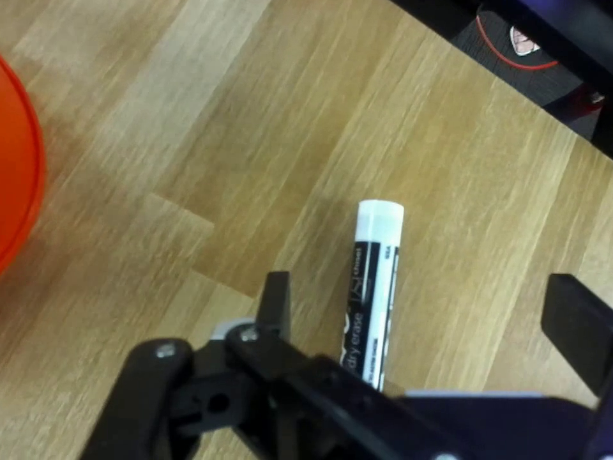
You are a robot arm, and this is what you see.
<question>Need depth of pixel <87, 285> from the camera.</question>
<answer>17 cm</answer>
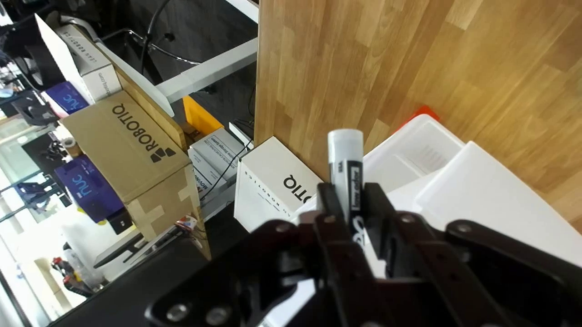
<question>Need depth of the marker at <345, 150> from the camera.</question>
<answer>16 cm</answer>
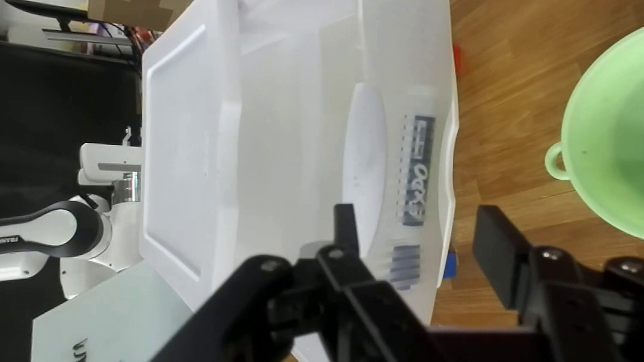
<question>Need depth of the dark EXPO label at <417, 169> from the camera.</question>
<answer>24 cm</answer>
